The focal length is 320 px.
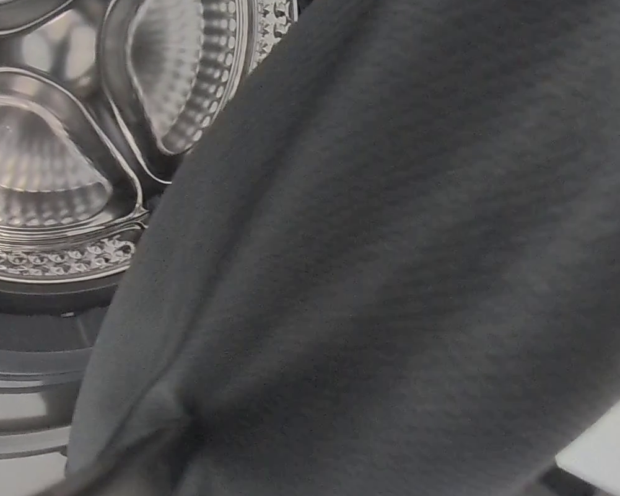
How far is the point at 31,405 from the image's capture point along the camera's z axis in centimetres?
14.2

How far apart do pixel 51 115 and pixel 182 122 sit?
18.5cm

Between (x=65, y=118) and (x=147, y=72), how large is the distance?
0.118 m

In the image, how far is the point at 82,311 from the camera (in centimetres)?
19.3

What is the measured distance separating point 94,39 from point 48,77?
2.64 inches

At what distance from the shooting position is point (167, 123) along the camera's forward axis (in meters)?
0.422

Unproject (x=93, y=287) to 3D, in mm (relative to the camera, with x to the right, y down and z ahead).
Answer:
(-161, 29, 211)

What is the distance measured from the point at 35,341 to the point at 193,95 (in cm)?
39.5

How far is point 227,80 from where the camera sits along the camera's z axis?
43.7 cm

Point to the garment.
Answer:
[462,213]

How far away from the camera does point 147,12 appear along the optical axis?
12.08 inches

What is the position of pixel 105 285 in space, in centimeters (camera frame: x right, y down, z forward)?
(-15.5, 2.8, 21.8)

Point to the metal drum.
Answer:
(28,51)

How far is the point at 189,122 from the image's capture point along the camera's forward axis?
1.462 ft

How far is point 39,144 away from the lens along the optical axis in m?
0.301

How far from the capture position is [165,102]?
15.82 inches
